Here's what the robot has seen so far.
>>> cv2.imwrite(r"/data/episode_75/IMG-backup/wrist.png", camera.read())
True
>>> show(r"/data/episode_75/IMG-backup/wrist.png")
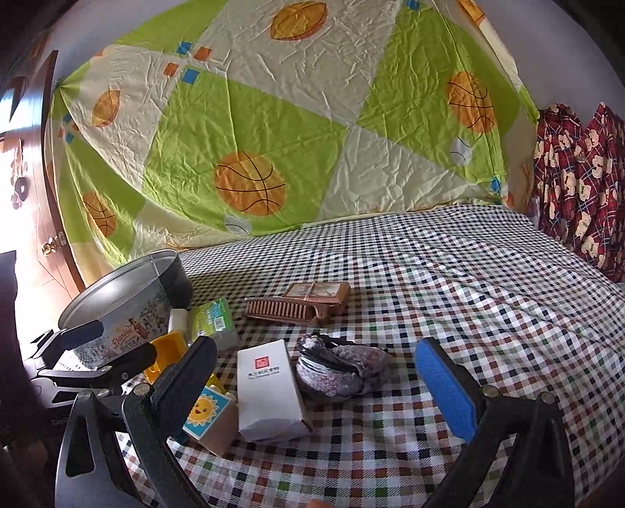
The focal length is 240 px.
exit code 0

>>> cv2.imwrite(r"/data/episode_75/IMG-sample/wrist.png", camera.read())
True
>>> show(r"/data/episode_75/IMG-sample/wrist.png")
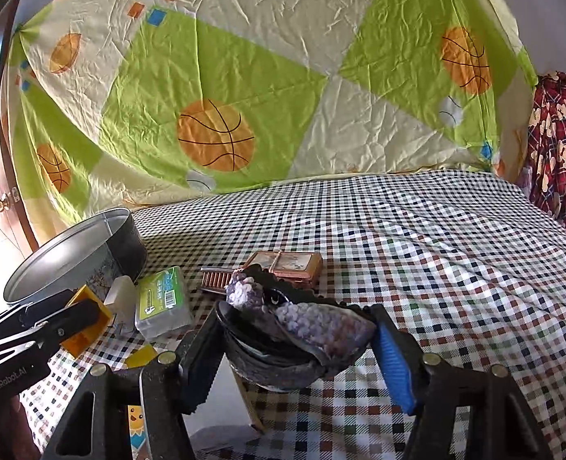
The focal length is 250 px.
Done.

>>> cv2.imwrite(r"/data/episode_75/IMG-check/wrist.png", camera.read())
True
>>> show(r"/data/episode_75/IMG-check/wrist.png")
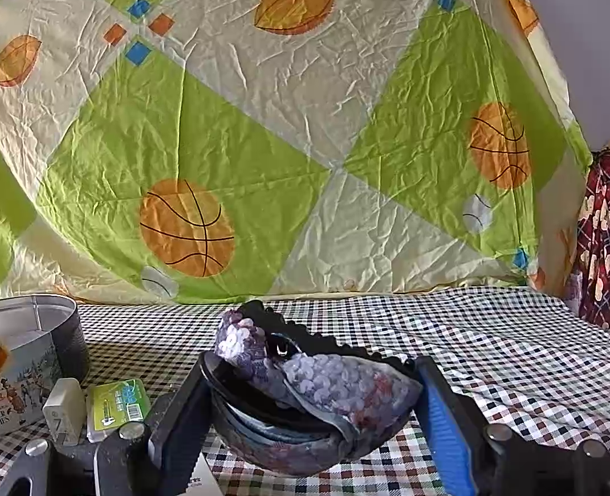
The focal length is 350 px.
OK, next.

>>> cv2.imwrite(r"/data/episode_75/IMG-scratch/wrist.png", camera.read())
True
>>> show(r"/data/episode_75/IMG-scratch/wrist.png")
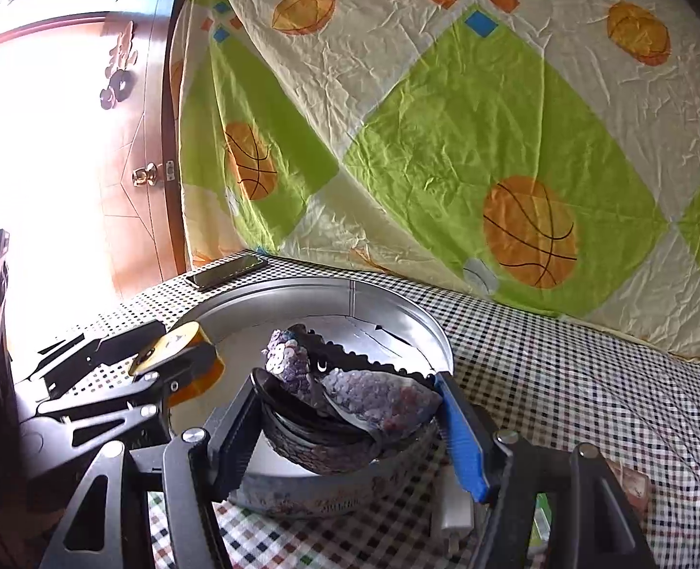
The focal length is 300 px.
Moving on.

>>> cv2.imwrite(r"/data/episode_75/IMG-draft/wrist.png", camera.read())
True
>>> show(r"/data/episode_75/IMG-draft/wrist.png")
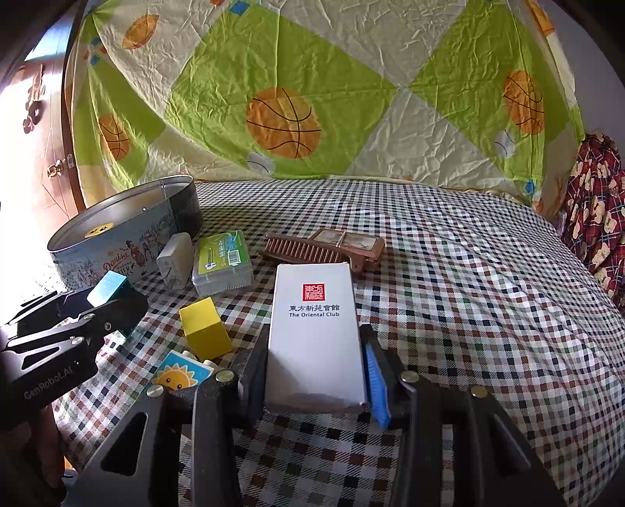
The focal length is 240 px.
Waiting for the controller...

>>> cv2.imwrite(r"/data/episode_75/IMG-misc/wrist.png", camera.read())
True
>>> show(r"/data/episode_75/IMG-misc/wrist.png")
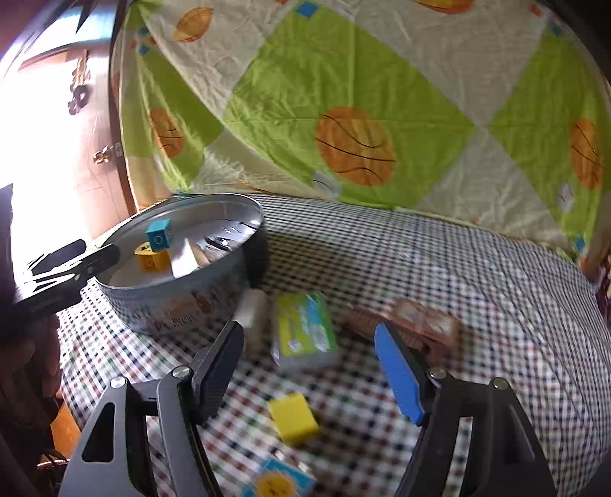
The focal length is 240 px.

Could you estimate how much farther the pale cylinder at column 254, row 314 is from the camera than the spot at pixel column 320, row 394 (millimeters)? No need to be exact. 28
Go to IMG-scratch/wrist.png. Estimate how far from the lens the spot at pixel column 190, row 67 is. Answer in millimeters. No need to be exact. 486
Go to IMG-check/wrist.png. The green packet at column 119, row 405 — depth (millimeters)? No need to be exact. 214
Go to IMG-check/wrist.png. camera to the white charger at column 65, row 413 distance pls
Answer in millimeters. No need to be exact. 185
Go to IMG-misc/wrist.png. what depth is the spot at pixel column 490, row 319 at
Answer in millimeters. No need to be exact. 210
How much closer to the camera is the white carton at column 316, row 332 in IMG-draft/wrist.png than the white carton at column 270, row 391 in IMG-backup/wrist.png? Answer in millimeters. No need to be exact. 37
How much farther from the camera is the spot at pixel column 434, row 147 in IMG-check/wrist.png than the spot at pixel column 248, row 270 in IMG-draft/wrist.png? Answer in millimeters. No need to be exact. 348
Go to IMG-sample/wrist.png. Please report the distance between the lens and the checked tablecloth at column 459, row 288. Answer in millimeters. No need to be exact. 178
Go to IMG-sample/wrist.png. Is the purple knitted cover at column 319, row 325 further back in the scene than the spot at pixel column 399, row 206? no
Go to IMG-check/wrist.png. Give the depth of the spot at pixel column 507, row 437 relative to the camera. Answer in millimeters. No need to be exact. 61
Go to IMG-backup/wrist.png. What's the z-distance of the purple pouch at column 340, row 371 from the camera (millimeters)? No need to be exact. 142
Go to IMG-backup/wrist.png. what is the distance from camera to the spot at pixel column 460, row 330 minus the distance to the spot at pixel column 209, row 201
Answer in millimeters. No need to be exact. -322
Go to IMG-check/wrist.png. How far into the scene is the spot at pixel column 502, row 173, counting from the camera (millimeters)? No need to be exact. 538
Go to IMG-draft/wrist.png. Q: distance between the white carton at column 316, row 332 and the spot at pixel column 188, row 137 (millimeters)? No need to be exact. 574
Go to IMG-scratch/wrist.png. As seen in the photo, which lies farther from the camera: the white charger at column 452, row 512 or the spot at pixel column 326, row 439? white charger at column 452, row 512
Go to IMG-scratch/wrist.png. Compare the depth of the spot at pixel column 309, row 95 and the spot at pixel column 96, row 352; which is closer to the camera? spot at pixel column 96, row 352
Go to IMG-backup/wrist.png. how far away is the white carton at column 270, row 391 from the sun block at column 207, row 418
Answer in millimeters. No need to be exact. 46
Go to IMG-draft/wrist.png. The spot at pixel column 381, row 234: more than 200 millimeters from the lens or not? yes
